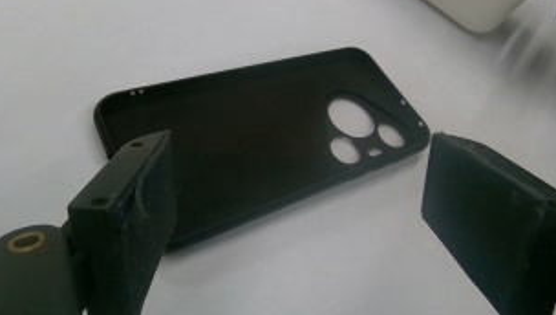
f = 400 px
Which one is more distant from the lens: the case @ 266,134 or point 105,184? The case @ 266,134
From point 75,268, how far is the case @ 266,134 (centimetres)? 14.2 centimeters
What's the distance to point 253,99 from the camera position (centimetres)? 21.0 centimeters
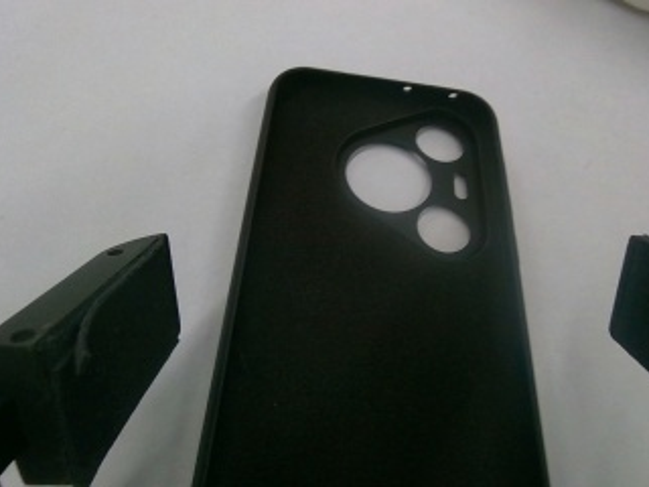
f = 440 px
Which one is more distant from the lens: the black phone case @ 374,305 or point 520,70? Point 520,70
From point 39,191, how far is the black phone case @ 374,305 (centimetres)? 10.1 centimeters
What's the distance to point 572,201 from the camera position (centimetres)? 15.1 centimeters
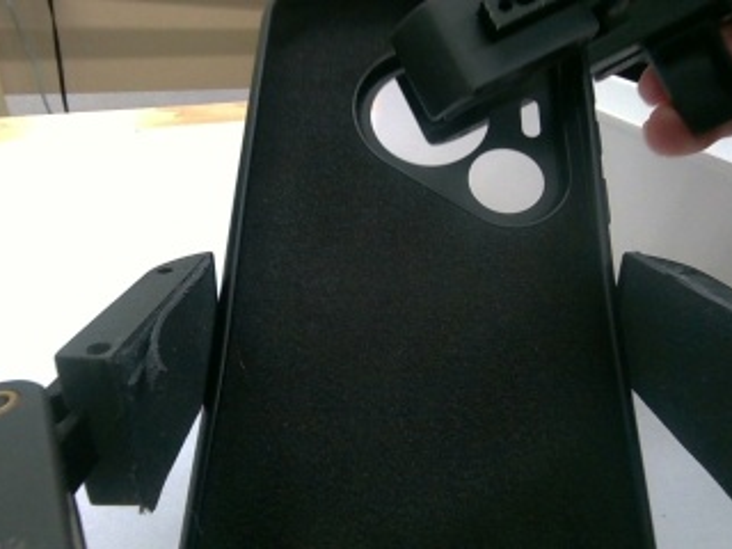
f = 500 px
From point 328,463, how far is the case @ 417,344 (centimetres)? 2.4 centimeters
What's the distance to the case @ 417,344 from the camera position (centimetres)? 8.6 centimeters
